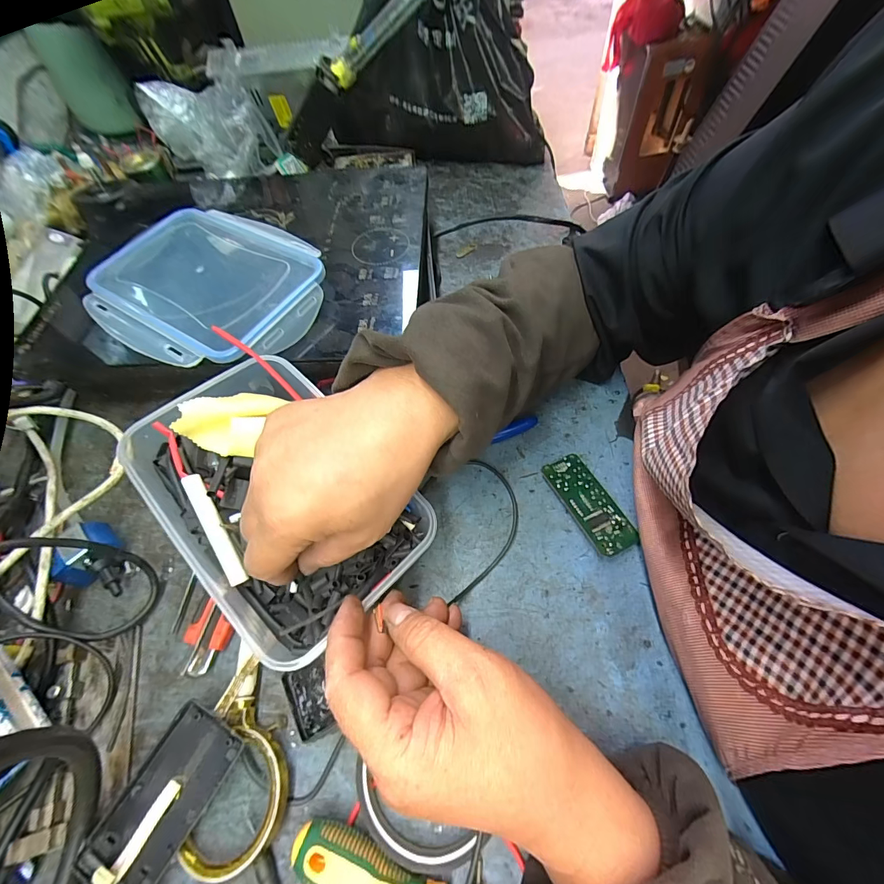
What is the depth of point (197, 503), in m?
0.259
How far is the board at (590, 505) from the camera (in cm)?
32.3
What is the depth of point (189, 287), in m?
0.347
